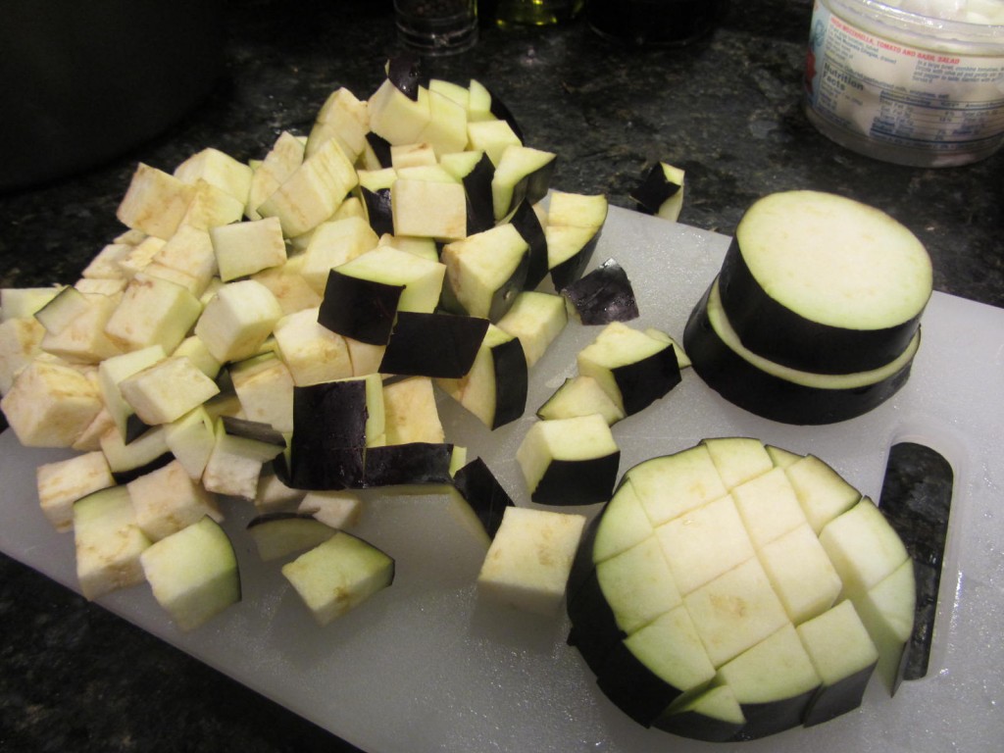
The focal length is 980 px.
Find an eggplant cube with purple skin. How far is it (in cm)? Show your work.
Pixel: (378, 292)
Opposite edges: (318, 319), (445, 266)
Size in the image = sqrt((445 - 318)**2 + (319 - 266)**2) = 138 px
Real size ~ 4.6 cm
Distance from the camera = focal length * real size / size in the image = 980 * 4.6 / 138 = 32.7 cm
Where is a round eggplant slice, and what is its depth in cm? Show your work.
Pixel: (782, 379)
Opposite edges: (683, 347), (886, 400)
Size in the image = sqrt((886 - 683)**2 + (400 - 347)**2) = 210 px
Real size ~ 7.2 cm
Distance from the camera = focal length * real size / size in the image = 980 * 7.2 / 210 = 33.6 cm
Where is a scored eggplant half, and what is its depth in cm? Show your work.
Pixel: (736, 593)
Opposite edges: (568, 596), (911, 587)
Size in the image = sqrt((911 - 568)**2 + (596 - 587)**2) = 343 px
Real size ~ 9.9 cm
Distance from the camera = focal length * real size / size in the image = 980 * 9.9 / 343 = 28.3 cm
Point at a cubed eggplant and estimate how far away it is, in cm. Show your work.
Pixel: (432, 344)
Opposite edges: (383, 353), (484, 335)
Size in the image = sqrt((484 - 383)**2 + (353 - 335)**2) = 103 px
Real size ~ 3.4 cm
Distance from the camera = focal length * real size / size in the image = 980 * 3.4 / 103 = 32.3 cm
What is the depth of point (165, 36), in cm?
42.6
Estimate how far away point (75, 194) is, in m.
0.466
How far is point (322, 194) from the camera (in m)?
0.368
